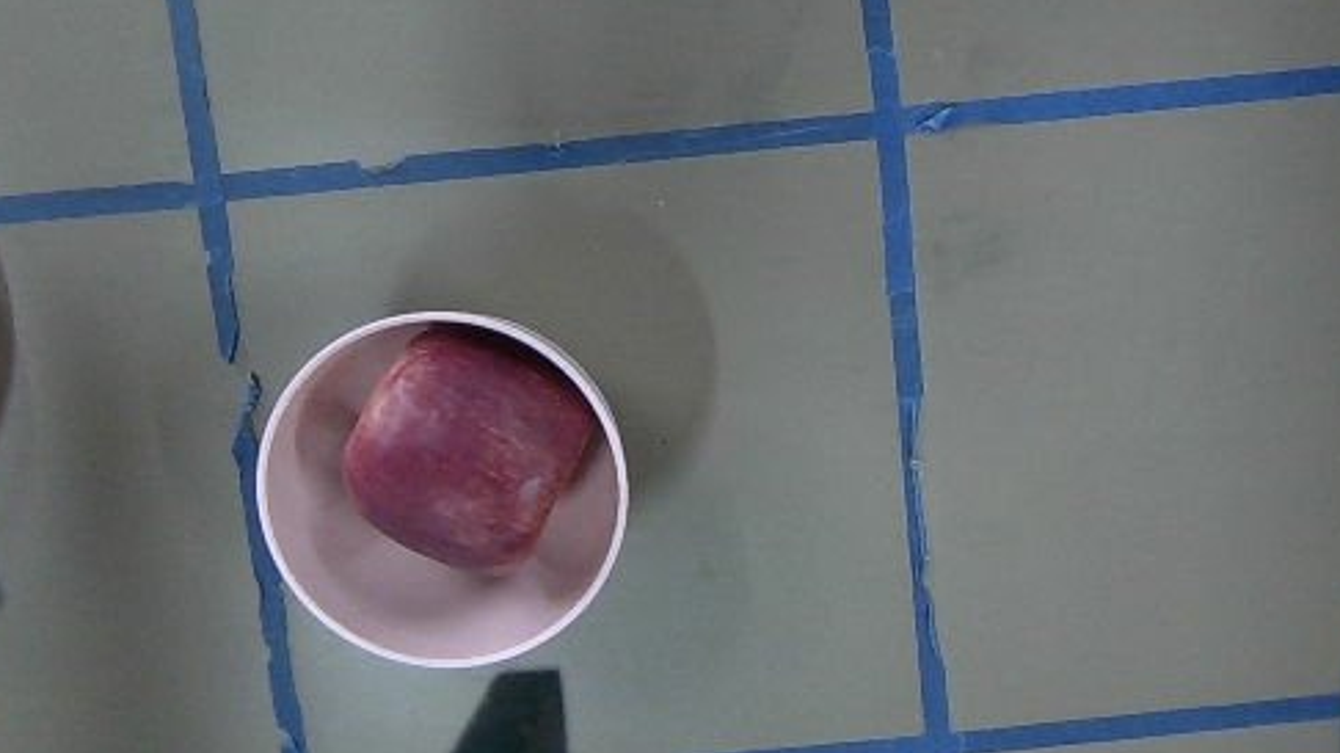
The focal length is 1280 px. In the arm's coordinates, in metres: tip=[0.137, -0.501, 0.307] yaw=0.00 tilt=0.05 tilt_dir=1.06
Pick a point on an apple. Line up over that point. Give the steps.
Apple: pixel (470, 437)
Spot straight below the gripper: (870, 341)
Gap right in the picture ≈ -0.133 m
Gap up in the picture ≈ -0.022 m
Picture right, in the arm's axes = (cos(yaw), sin(yaw)) = (cos(0.00), sin(0.00)) = (1.000, 0.000)
Picture up, in the arm's axes = (-sin(yaw), cos(yaw)) = (0.000, 1.000)
Move = gap right * picture right + gap up * picture up = -0.133 * (1.000, 0.000) + (-0.022) * (0.000, 1.000) = (-0.133, -0.022) m
Target = tip + move = (0.137, -0.501) + (-0.133, -0.022) = (0.004, -0.523) m
Distance to move = sqrt((-0.133)^2 + (-0.022)^2) = 0.135 m
Lined up before moving (within 0.02 m)? 0.135 >= 0.02, so no
